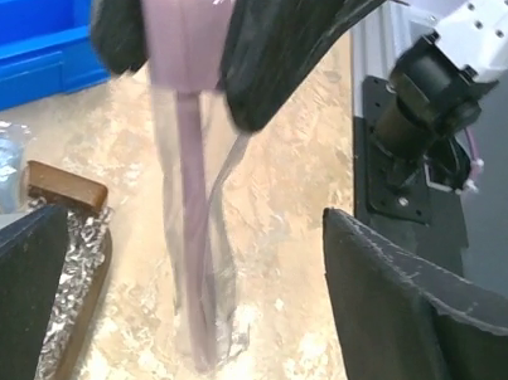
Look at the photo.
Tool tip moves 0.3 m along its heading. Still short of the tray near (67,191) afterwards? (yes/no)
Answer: No
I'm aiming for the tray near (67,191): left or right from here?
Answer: Left
